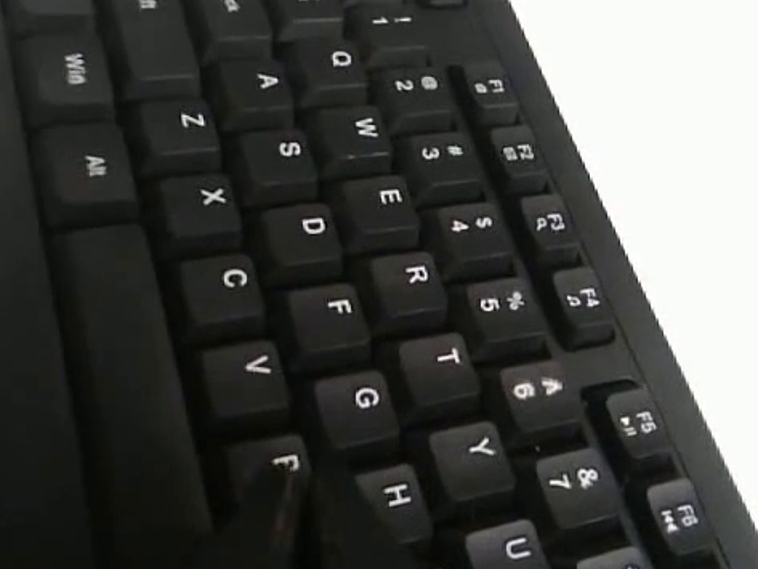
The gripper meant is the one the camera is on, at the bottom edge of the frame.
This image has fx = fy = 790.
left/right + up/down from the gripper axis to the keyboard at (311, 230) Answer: Right 0.3 cm, then up 3.9 cm.
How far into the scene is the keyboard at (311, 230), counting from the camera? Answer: ~16.1 cm.
